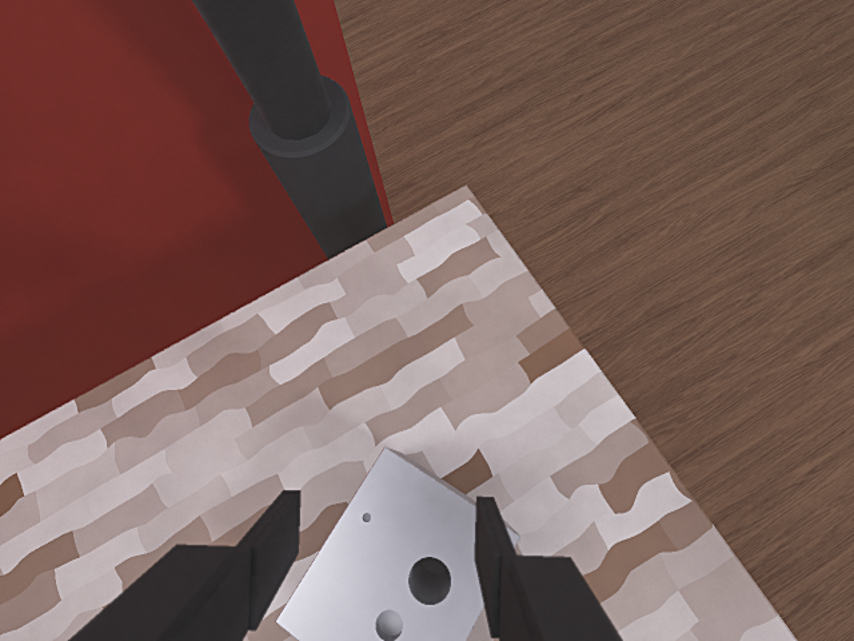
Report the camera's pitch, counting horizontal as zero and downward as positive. approx. 71°
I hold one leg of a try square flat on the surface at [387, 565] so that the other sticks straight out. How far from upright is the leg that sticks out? approx. 0°
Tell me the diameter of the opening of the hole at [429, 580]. approx. 2.1 cm
